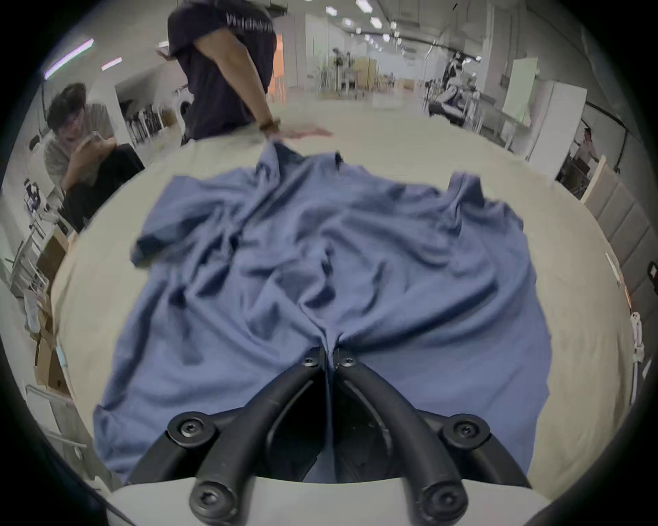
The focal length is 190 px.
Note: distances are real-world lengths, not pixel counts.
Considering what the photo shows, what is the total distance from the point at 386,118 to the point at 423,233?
52.8 cm

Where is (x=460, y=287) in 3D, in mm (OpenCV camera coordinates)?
(112, 20, 141)

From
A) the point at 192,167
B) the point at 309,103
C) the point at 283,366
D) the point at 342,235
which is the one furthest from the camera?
the point at 309,103

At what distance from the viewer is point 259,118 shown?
35.2 cm

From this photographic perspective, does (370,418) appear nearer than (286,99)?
Yes

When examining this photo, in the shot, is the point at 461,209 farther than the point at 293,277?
Yes

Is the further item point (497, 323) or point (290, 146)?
point (290, 146)

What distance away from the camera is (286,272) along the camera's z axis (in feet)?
0.486

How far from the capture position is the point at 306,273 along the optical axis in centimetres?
14.7

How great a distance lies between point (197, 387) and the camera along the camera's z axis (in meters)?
0.104

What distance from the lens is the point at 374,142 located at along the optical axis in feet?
1.085

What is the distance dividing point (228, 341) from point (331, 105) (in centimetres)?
81.4

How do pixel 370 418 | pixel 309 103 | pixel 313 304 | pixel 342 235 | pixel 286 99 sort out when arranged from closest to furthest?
pixel 370 418 → pixel 313 304 → pixel 342 235 → pixel 309 103 → pixel 286 99

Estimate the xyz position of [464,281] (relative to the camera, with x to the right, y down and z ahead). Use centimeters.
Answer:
(11.9, 1.5, 14.5)

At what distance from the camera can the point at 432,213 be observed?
18.5cm

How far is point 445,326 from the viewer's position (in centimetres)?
13.2

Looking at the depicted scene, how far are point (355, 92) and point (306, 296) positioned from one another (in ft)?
19.207

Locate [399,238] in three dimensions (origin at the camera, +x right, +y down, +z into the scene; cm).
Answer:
(6.2, -2.2, 16.4)

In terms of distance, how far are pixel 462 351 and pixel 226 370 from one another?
0.606 ft

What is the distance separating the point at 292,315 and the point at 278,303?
1.4cm

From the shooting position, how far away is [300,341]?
0.122 meters

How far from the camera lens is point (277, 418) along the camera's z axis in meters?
0.052

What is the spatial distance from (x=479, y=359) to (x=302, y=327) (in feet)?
0.503
